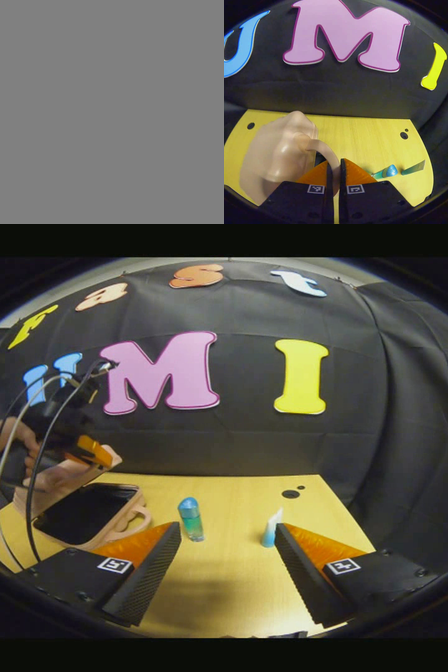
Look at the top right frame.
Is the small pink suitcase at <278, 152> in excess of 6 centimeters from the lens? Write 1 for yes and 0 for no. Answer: 1
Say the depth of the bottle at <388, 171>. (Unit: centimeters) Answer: Maybe 19.5 centimeters.
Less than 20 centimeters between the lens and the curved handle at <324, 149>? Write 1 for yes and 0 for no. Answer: 1
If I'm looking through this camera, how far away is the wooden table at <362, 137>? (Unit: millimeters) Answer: Roughly 423 millimeters.
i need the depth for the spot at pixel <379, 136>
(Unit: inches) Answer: The depth is 16.9 inches.
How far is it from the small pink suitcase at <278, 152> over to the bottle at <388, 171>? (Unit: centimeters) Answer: That's roughly 26.6 centimeters.
